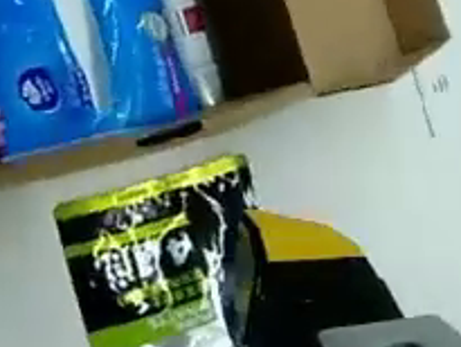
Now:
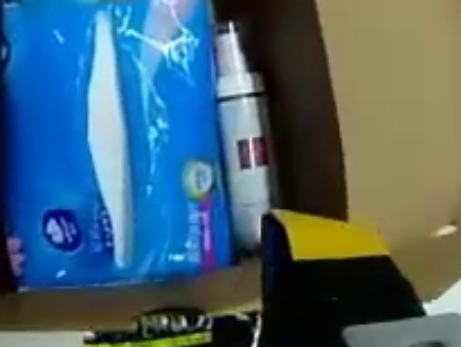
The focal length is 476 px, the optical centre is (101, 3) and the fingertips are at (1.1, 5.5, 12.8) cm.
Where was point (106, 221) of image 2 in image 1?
[81, 77]
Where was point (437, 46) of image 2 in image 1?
out of view
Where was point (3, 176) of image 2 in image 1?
out of view
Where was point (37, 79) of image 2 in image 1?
out of view
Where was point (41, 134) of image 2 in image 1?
[6, 4]
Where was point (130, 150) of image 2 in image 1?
[92, 10]
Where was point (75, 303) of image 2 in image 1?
[61, 161]
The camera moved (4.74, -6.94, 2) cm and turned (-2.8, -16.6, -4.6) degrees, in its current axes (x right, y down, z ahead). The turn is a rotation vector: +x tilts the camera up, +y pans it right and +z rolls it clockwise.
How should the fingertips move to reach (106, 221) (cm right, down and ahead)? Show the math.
Match in image 1: (81, 77)
Lens distortion: too large to triangulate
Depth by eye ≈ 18.8 cm
Right of the camera ≈ 0.2 cm
Down from the camera ≈ 9.3 cm
From the fingertips = (right, down, depth) − fingertips = (0.2, 9.3, 18.8) − (1.1, 5.5, 12.8) = (-0.9, 3.8, 6.0) cm
Between the fingers? no
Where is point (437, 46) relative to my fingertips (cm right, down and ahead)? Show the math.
Match in image 1: out of view, so can't triangulate
Depth by eye ≈ 21.6 cm
Right of the camera ≈ 18.7 cm
Down from the camera ≈ 2.4 cm
From the fingertips = (right, down, depth) − fingertips = (18.7, 2.4, 21.6) − (1.1, 5.5, 12.8) = (17.6, -3.1, 8.8) cm
Between the fingers? no
